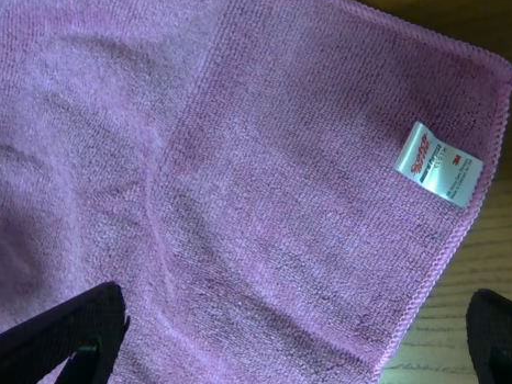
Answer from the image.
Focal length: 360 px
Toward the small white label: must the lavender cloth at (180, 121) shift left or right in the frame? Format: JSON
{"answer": "right"}
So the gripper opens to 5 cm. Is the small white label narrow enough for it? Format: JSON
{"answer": true}
